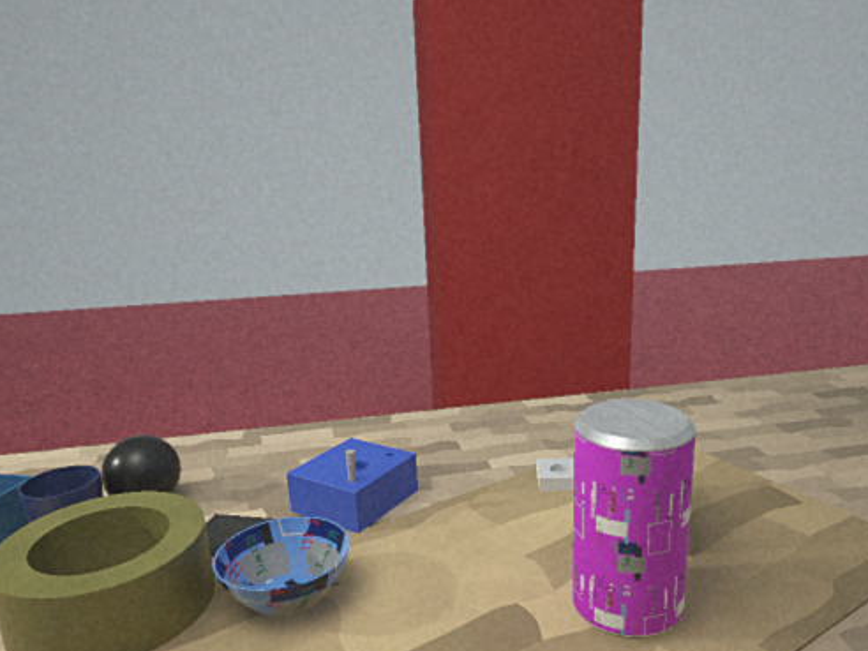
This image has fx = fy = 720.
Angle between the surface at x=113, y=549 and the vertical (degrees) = 0
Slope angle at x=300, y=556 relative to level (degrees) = 52
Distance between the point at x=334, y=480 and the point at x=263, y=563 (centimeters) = 8
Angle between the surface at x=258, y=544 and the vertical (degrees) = 28
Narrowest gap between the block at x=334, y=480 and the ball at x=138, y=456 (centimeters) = 9
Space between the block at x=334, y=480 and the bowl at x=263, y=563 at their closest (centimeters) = 4
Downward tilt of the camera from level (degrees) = 15
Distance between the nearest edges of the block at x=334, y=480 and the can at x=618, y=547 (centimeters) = 16
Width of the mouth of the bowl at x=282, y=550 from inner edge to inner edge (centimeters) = 8
